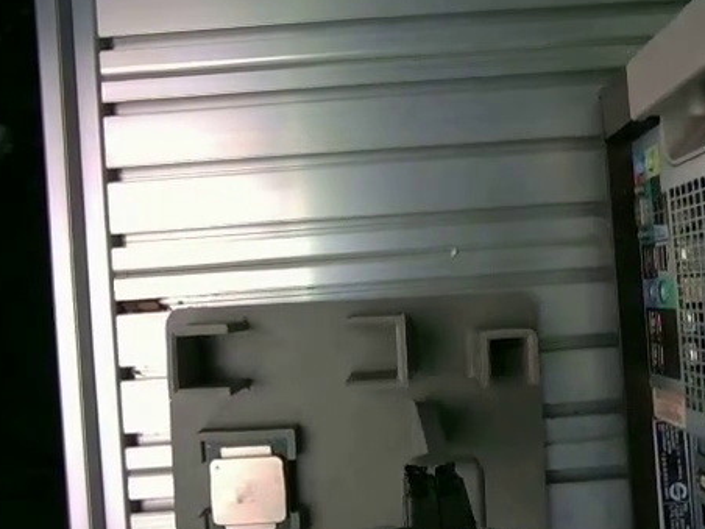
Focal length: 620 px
- What depth does the camera see the cpu near <247, 493> at? [mm] Return JSON.
- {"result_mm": 348}
- What's the depth to the ribbed table near <371, 91>? [mm] Return JSON.
- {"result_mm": 375}
- Check whether the distance from the camera to the grey tray near <356, 420> exceeds 270 millimetres. Return JSON.
- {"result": true}
- Please tell me the depth of the spot at pixel <67, 117> as seen from the camera. [mm] Return JSON.
- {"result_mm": 389}
- For this image, determine the depth of the spot at pixel <92, 515>. [mm] Return JSON.
- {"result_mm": 374}
- How much distance separates the camera from the spot at pixel <240, 163>? [mm] Return JSON.
- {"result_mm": 380}
- How far is the spot at pixel <42, 437> from where the picture was taken? [mm] Return JSON.
- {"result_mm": 1231}
